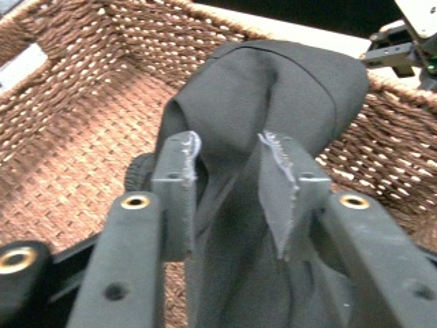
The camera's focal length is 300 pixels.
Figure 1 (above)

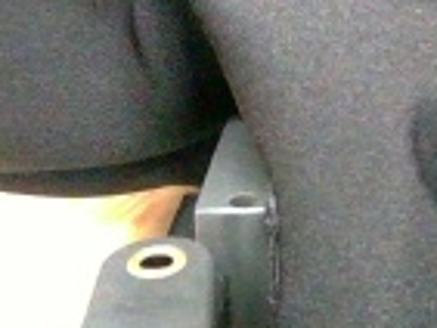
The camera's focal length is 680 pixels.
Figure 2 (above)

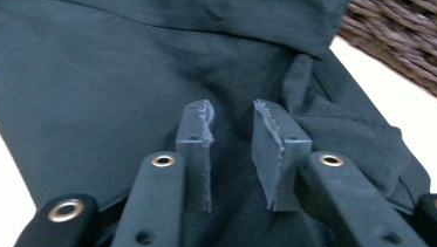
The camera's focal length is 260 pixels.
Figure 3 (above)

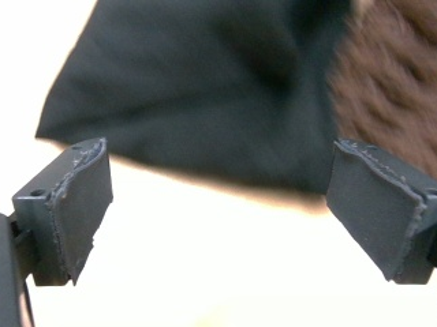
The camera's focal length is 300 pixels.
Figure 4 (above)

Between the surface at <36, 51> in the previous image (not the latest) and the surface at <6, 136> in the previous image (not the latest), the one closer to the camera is the surface at <6, 136> in the previous image (not the latest).
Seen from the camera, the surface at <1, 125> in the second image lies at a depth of 10.7 cm.
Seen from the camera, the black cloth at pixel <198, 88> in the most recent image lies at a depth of 17.9 cm.
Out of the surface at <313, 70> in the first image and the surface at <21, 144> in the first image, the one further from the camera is the surface at <21, 144> in the first image.
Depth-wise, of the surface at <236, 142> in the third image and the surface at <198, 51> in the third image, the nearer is the surface at <236, 142> in the third image.
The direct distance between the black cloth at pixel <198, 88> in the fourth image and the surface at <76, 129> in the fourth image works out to 7.6 cm.
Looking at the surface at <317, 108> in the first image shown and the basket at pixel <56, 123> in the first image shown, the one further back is the basket at pixel <56, 123> in the first image shown.
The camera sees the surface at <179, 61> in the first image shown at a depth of 32.0 cm.
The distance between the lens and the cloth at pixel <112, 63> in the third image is 17.7 cm.
